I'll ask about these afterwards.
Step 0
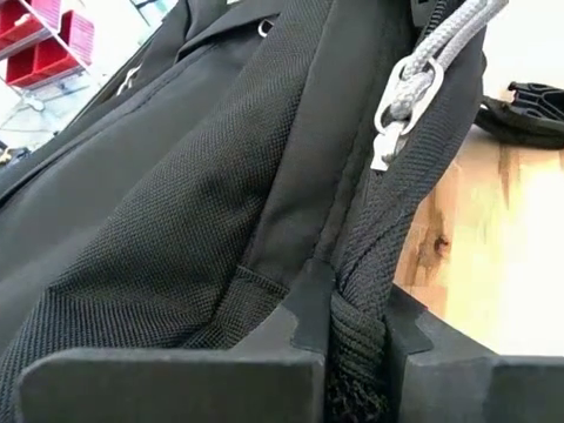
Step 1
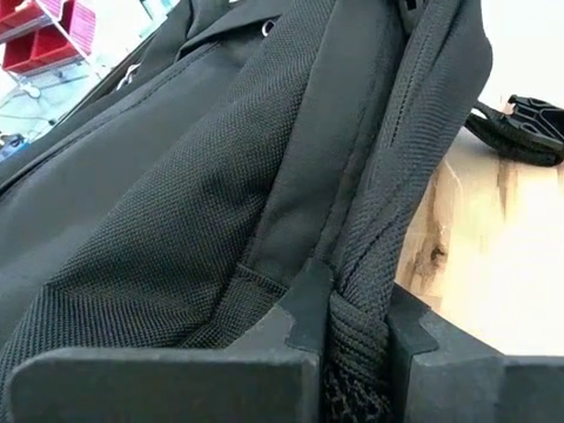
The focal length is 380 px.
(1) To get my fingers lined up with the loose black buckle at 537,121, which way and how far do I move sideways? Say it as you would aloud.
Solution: right ten centimetres
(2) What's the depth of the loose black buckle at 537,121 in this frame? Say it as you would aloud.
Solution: eighteen centimetres
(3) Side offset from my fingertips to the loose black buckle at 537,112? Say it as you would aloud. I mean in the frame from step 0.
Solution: right ten centimetres
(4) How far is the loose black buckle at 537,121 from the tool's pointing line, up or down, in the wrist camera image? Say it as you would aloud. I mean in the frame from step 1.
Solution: up four centimetres
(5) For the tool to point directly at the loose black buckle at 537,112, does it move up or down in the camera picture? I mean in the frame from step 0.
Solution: up
